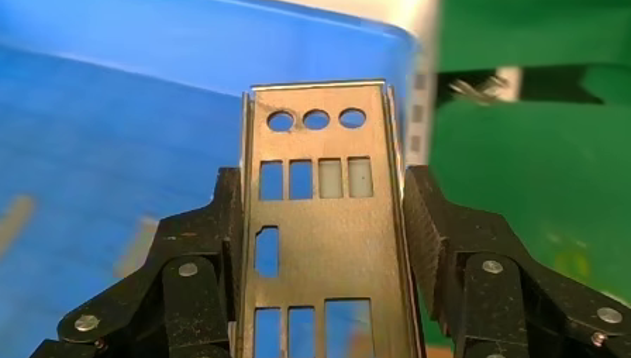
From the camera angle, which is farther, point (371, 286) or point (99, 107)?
point (99, 107)

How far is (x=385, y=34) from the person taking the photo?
0.354 meters

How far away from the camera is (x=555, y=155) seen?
75.7cm

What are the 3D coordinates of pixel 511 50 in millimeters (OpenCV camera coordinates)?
(415, -274, 1319)

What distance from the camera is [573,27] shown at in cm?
127.0

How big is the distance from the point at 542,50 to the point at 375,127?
4.091 ft

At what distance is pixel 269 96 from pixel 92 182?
187 mm

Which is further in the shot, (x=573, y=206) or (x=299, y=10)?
(x=573, y=206)

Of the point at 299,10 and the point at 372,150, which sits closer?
the point at 372,150

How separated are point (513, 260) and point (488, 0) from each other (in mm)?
1242

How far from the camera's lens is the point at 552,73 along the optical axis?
1.352 meters

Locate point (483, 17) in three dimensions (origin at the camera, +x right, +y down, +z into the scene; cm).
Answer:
(34.7, -33.5, 128.7)

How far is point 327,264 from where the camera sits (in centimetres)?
15.2

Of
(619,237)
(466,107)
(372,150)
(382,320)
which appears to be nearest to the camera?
(382,320)

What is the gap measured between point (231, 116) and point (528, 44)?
3.537ft

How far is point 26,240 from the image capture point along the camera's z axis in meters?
0.300

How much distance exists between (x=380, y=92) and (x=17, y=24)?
323mm

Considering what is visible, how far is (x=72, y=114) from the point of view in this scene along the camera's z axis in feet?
1.219

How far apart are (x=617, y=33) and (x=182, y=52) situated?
112.7cm

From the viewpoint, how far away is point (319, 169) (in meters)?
0.170

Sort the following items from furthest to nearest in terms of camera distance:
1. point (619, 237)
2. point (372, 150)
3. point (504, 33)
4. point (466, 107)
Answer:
1. point (504, 33)
2. point (466, 107)
3. point (619, 237)
4. point (372, 150)

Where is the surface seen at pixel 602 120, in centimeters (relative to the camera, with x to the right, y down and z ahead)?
(36.5, -7.5, 80.1)

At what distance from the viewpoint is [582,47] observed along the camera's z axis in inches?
50.71
